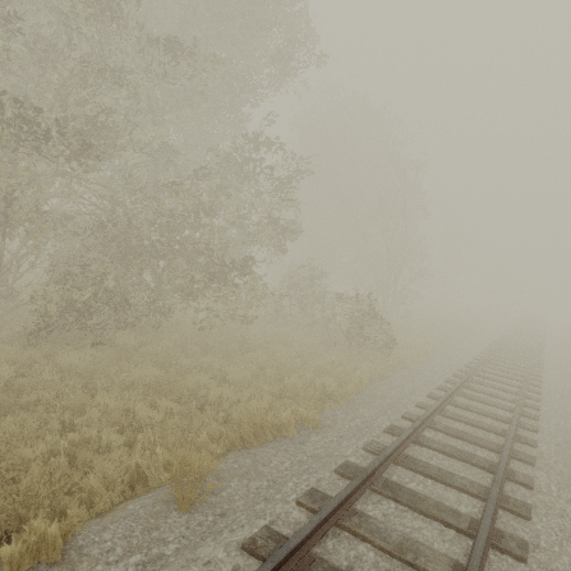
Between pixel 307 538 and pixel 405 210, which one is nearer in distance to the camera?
pixel 307 538

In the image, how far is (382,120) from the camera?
32102mm

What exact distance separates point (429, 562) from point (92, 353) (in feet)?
28.5

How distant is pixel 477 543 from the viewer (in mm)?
4461

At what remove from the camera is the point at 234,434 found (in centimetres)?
724

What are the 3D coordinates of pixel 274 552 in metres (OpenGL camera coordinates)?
(-0.08, -2.59, -4.25)

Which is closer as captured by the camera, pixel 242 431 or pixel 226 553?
pixel 226 553

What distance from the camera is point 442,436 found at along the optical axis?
782cm

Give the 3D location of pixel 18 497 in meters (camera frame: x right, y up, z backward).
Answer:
(-2.90, -2.31, -5.07)

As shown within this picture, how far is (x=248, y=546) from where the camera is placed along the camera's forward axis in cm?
431

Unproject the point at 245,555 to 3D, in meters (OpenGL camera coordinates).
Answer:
(-0.35, -2.60, -4.27)

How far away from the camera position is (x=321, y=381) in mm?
10469

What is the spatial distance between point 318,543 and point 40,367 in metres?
7.23

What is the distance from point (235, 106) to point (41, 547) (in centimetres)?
1371

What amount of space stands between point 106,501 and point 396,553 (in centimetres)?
360

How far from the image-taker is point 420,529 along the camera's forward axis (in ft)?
16.3

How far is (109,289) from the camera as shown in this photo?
12.0 metres

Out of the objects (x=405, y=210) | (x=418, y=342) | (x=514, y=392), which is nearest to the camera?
(x=514, y=392)

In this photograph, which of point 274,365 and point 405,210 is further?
point 405,210

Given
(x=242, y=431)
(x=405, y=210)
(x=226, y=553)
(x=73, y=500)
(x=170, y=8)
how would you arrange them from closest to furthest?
(x=226, y=553), (x=73, y=500), (x=242, y=431), (x=170, y=8), (x=405, y=210)

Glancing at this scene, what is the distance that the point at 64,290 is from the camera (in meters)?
11.1

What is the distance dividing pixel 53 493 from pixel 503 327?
32.3 m

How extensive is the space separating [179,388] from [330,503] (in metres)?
4.67
